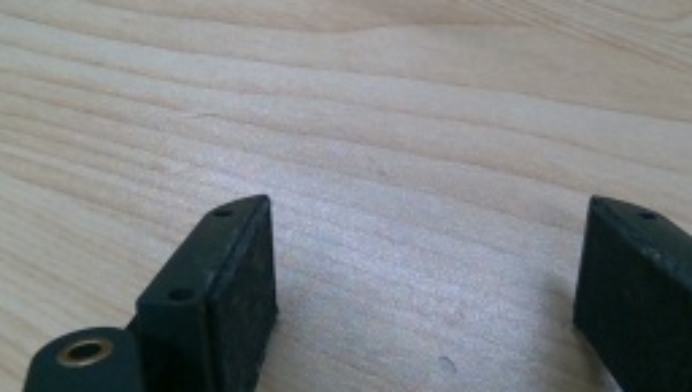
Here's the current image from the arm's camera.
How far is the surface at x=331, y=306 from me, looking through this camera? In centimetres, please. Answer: 11.1 cm
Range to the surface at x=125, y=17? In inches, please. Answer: 6.1 in
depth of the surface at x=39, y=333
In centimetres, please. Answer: 11.1 cm
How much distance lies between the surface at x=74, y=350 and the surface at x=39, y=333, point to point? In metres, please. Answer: 0.054 m
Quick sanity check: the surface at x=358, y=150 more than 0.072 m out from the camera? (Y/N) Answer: Y
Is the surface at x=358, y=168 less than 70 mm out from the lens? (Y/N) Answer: N
